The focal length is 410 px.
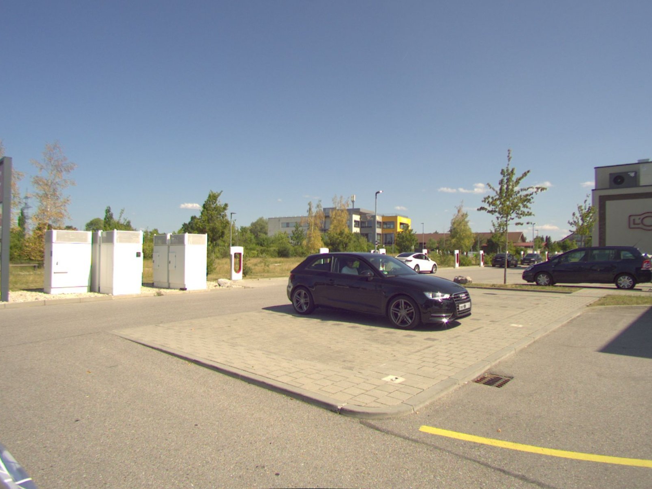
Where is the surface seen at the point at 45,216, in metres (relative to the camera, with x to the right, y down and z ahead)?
(-20.45, -2.01, 28.98)

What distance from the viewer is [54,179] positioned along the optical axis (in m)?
28.8

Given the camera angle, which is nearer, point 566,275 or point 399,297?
point 399,297

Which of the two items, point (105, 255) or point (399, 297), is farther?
point (105, 255)

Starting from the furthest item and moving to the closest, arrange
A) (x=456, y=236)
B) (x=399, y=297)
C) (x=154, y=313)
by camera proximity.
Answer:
(x=456, y=236) → (x=154, y=313) → (x=399, y=297)

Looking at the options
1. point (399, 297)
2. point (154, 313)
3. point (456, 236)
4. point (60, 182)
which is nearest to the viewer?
point (399, 297)

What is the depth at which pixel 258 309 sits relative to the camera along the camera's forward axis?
1009 cm

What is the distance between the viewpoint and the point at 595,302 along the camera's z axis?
436 inches

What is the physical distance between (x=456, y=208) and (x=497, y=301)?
63.3 m

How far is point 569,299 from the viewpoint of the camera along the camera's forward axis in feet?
39.1

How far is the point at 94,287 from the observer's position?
15.1 m

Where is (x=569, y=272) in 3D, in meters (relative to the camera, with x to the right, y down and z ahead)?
(9.68, 1.08, 16.50)

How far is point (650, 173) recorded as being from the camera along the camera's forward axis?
3599cm

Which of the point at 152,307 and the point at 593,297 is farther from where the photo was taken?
the point at 593,297

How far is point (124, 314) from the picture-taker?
31.3 ft

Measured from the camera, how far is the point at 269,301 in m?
12.3

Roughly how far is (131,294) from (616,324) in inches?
560

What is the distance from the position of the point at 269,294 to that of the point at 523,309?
27.9 ft

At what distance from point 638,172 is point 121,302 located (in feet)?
143

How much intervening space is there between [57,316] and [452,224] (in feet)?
215

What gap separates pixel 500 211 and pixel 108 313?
48.6 feet

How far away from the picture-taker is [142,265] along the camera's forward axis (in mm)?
14902

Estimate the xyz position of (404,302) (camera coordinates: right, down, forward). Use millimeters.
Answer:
(1461, 1063, 7671)
